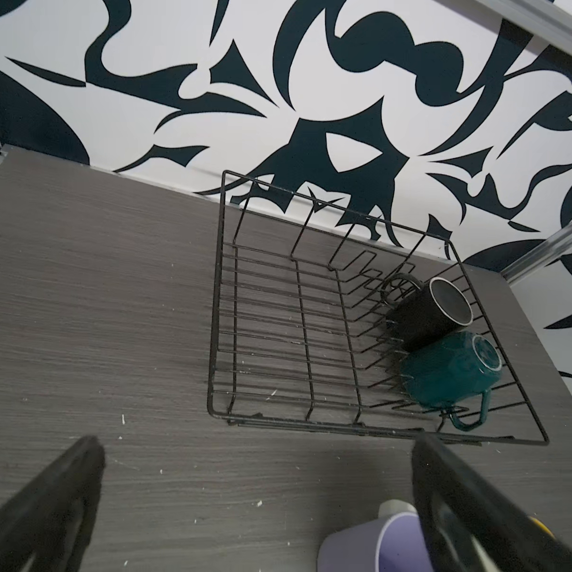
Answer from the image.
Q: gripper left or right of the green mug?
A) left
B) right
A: A) left
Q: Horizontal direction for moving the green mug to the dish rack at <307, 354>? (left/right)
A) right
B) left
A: B) left
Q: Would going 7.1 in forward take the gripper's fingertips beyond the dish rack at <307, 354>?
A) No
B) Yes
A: A) No
